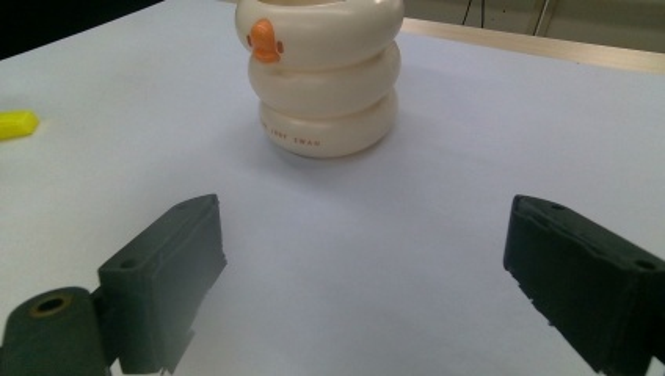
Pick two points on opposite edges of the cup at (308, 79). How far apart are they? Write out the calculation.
True size ≈ 9.2 cm
Edge pixels: (250, 79), (396, 79)
Size in pixels = 396 - 250 = 146 px
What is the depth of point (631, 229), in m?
0.179
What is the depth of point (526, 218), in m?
0.085
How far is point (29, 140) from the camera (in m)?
0.286
